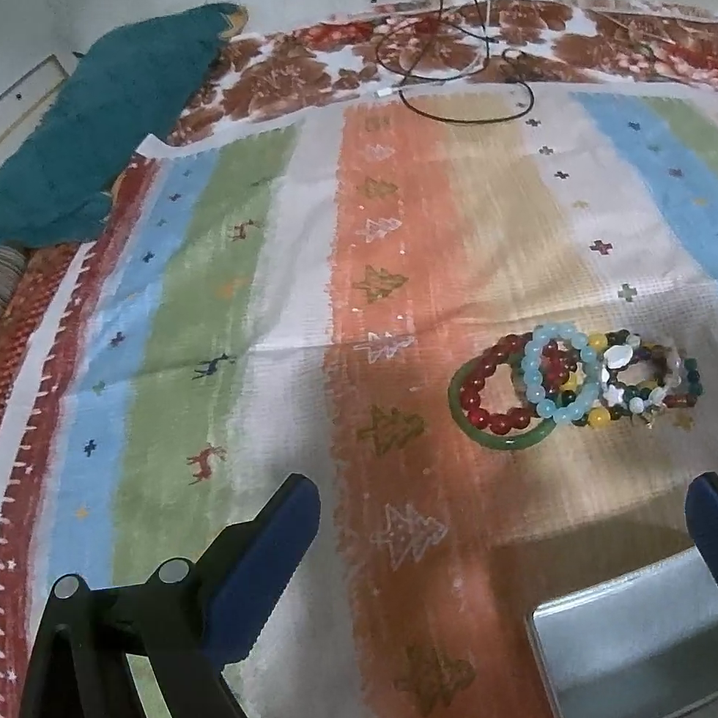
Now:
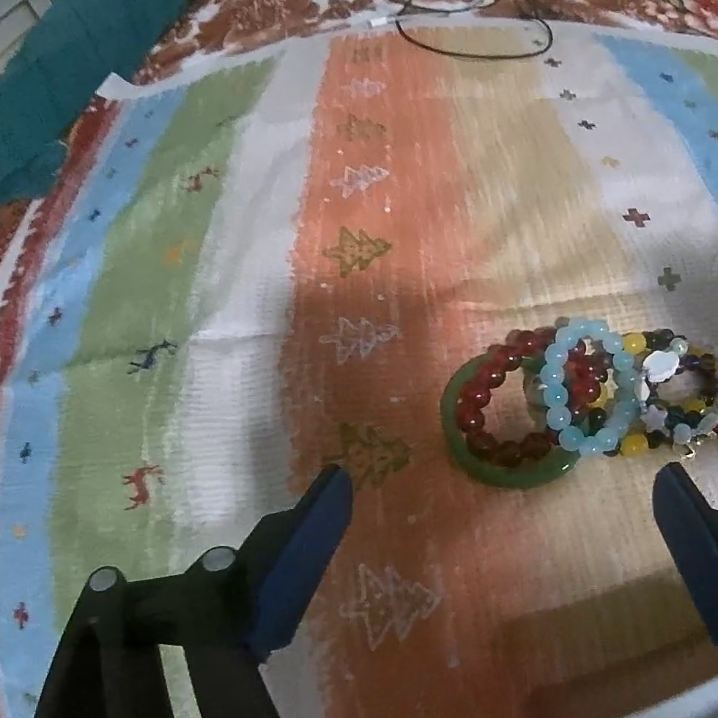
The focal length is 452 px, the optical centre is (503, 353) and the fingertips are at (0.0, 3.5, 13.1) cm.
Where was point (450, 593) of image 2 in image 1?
[456, 526]
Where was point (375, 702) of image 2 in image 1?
[394, 614]
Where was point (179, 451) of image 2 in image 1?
[241, 433]
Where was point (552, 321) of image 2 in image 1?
[532, 328]
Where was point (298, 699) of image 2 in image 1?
[331, 614]
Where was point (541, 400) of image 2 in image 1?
[523, 385]
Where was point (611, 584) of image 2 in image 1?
[584, 521]
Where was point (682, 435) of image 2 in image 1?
[636, 406]
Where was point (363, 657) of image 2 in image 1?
[386, 576]
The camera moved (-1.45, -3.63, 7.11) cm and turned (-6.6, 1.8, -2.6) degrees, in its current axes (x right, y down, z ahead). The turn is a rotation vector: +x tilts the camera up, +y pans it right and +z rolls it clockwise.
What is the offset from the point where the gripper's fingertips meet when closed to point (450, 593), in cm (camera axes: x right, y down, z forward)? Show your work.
In image 1: (456, 526)
Lens distortion: too large to triangulate
Estimated depth: about 17.3 cm
Right of the camera: about -2.2 cm
Down from the camera: about 10.3 cm
Offset = (right, down, depth) - fingertips = (-2.2, 10.3, 17.3) - (0.0, 3.5, 13.1) = (-2.2, 6.8, 4.2) cm
Between the fingers? no
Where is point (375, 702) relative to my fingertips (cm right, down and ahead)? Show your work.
In image 1: (394, 614)
Lens distortion: too large to triangulate
Estimated depth: about 14.1 cm
Right of the camera: about -5.3 cm
Down from the camera: about 14.5 cm
Offset = (right, down, depth) - fingertips = (-5.3, 14.5, 14.1) - (0.0, 3.5, 13.1) = (-5.3, 11.0, 1.0) cm
Between the fingers? no
